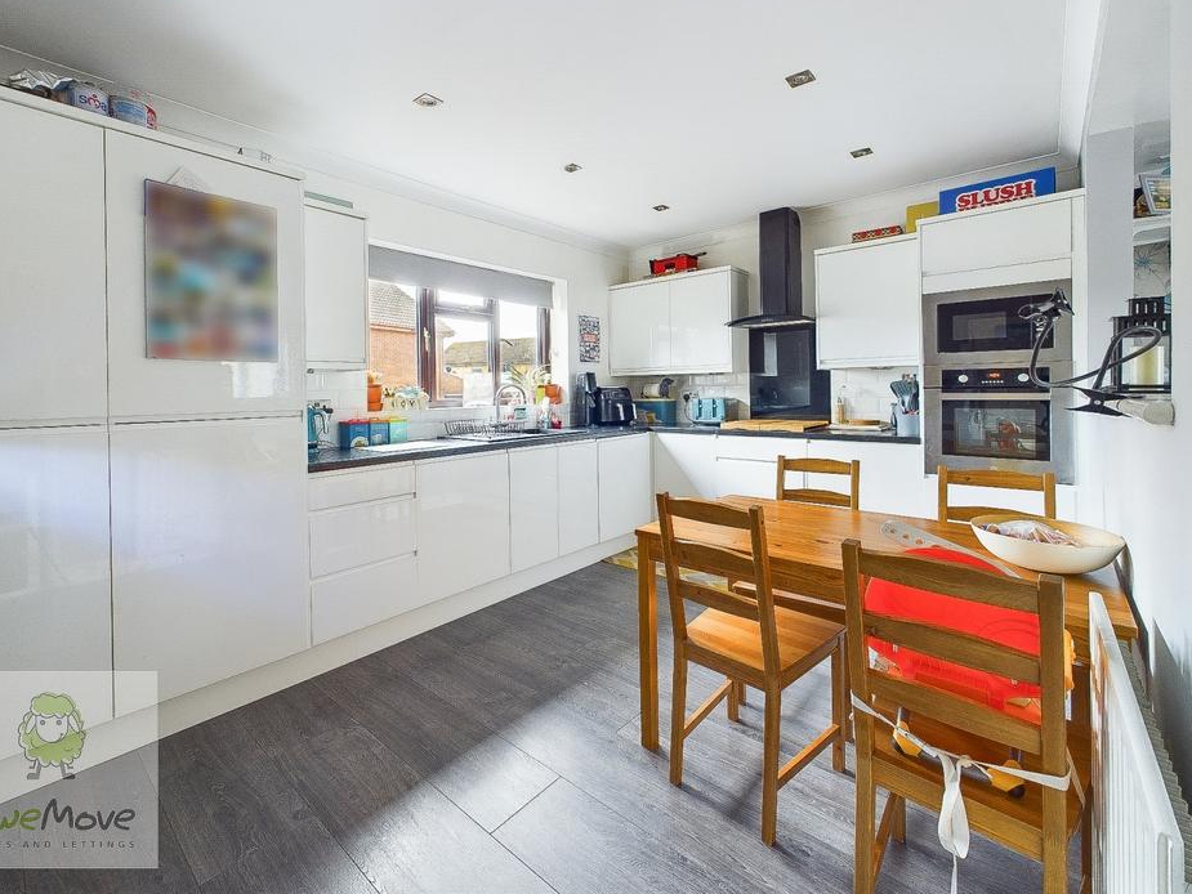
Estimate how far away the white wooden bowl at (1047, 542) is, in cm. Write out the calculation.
Edge pixels: (971, 528), (1122, 551)
Physical span ≈ 38.6 cm
Span in the image = √((1122 − 971)² + (551 − 528)²) = 153 px
Focal length ≈ 560 px
Depth = focal length × physical span / span in the image = 560 × 38.6 / 153 = 141.3 cm
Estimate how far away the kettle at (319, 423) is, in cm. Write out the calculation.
Edge pixels: (319, 402), (319, 449)
Physical span ≈ 25.2 cm
Span in the image = 449 − 402 = 47 px
Depth = focal length × physical span / span in the image = 560 × 25.2 / 47 = 300.3 cm
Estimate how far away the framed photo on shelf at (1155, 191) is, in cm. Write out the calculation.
Edge pixels: (1155, 172), (1155, 215)
Physical span ≈ 14.5 cm
Span in the image = 215 − 172 = 43 px
Depth = focal length × physical span / span in the image = 560 × 14.5 / 43 = 188.8 cm
